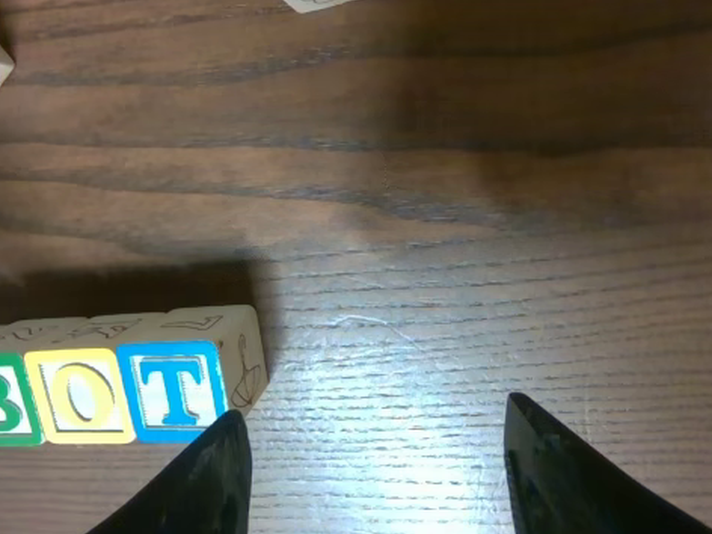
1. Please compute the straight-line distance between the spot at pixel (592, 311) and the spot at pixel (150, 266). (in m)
~0.137 meters
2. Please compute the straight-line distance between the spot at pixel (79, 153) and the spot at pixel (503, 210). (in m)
~0.132 meters
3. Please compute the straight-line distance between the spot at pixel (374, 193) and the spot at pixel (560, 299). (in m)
~0.062 meters
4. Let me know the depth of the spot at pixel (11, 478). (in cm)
Roughly 19.2 centimeters from the viewpoint.
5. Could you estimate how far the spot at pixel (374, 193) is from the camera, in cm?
Around 14.2 centimeters.
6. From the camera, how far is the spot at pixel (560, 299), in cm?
14.1 centimeters or so.
